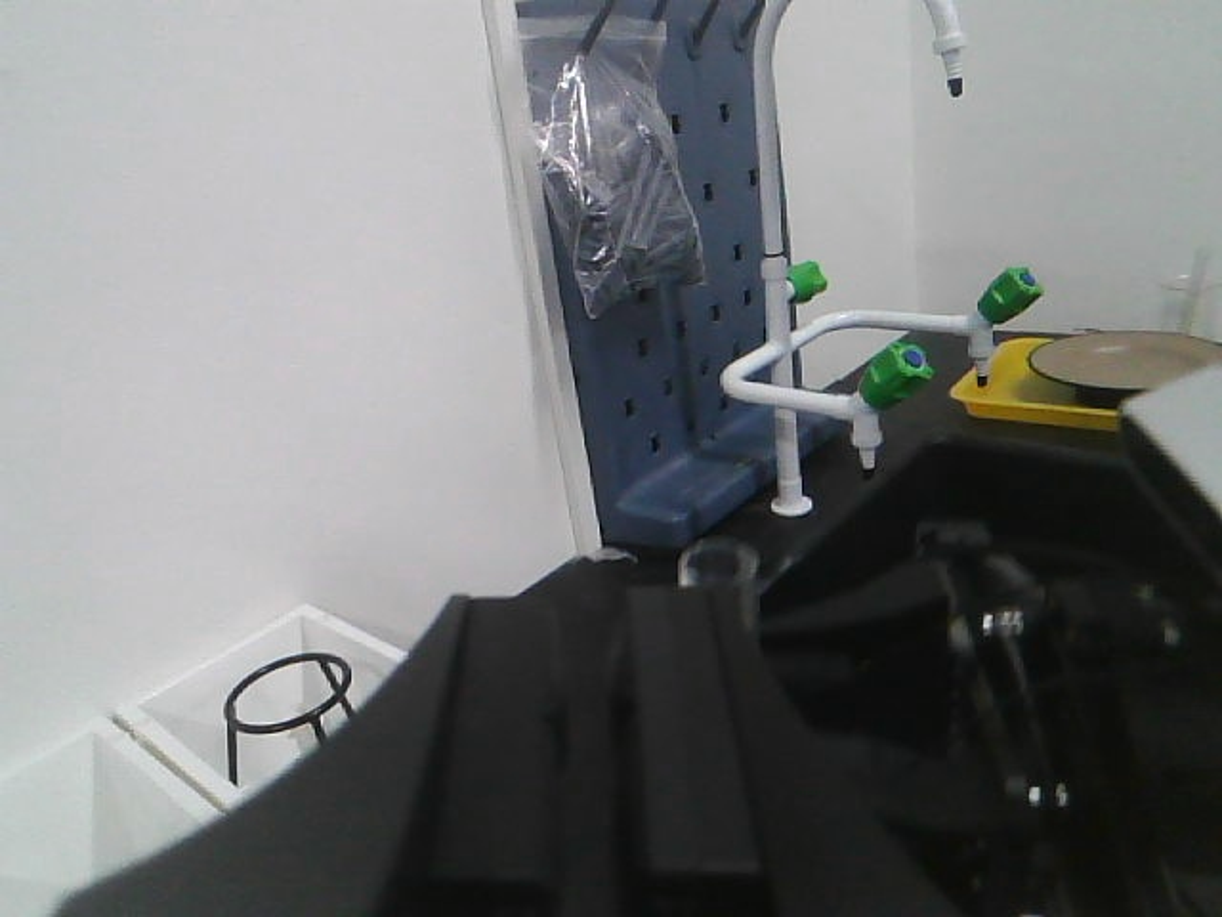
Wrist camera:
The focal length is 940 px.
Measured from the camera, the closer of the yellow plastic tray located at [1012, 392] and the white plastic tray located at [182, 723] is the white plastic tray.
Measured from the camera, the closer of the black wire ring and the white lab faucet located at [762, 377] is the black wire ring.
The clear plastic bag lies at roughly 87.7 cm from the camera.
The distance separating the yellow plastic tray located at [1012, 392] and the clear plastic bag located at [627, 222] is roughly 61.6 cm.
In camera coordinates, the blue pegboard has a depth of 107.3 cm.
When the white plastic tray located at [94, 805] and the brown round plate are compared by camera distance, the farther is the brown round plate.
